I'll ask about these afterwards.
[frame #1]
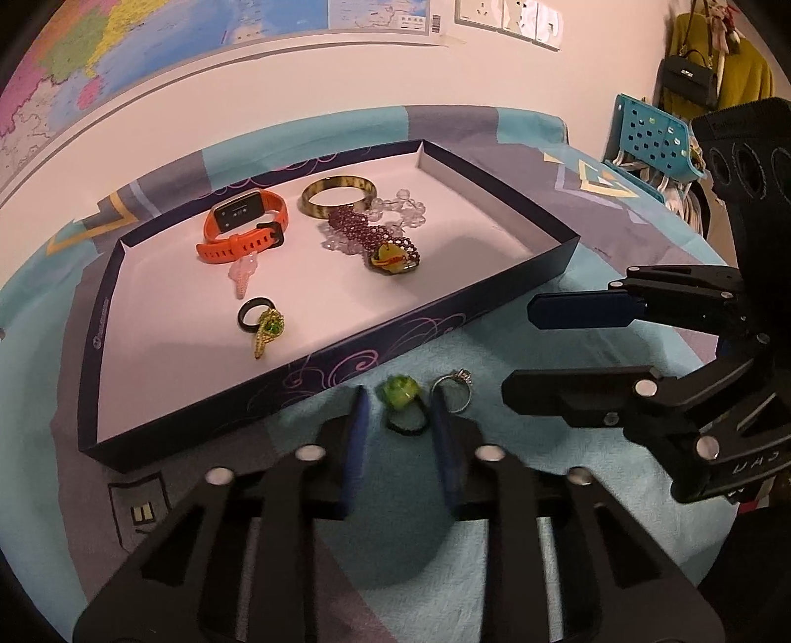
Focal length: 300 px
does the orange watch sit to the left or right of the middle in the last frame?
Left
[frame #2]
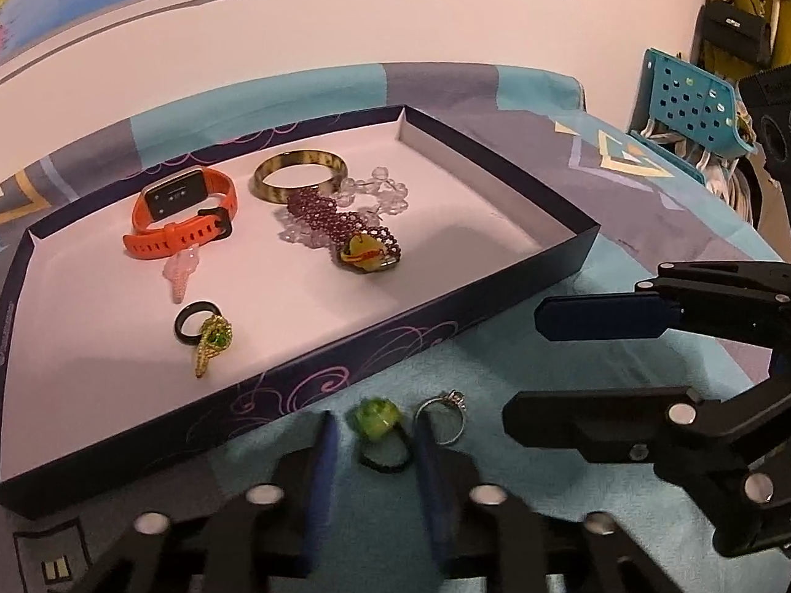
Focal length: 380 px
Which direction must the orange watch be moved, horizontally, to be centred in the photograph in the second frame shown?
Right
